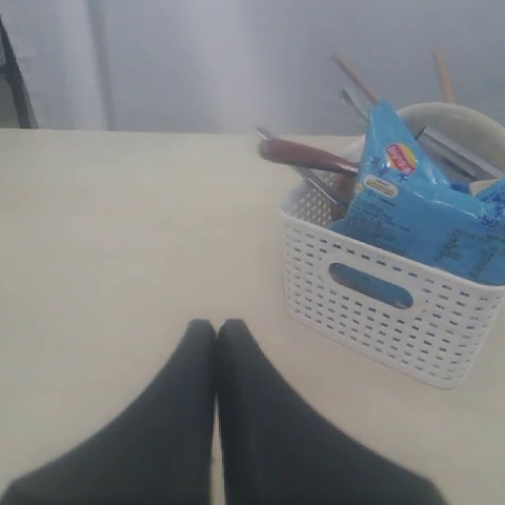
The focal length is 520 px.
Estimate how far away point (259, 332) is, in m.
0.385
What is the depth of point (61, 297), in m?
0.424
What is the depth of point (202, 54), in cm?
93.5
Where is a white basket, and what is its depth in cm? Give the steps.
Pixel: (430, 341)
Endpoints: (285, 264), (495, 315)
Span in the image = √((495 - 285)² + (315 - 264)²) = 216 px
Real span ≈ 13.2 cm
Depth = focal length · real span / span in the image = 520 · 13.2 / 216 = 31.8 cm
